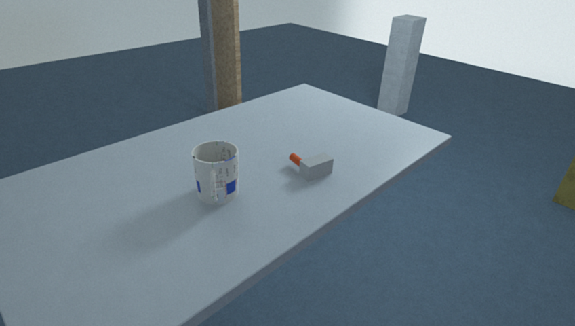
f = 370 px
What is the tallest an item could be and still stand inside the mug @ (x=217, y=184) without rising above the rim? Approx. 10 centimeters
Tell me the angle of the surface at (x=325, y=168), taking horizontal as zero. Approx. 90°
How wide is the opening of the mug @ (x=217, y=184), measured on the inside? Approx. 9 centimeters
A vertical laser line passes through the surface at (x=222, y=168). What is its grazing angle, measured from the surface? Approx. 1°
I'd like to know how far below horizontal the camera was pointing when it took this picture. Approx. 31°
